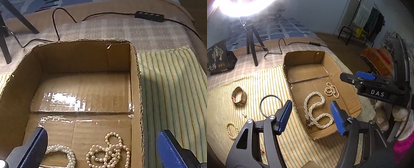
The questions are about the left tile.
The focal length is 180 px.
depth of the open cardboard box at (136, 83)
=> 21.1 cm
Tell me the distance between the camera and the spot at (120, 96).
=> 25.6 cm
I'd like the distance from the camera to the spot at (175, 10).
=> 41.8 cm
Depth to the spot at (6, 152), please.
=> 19.7 cm
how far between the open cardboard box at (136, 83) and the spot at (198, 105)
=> 10.4 cm
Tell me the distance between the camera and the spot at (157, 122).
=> 22.6 cm
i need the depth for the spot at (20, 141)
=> 22.7 cm
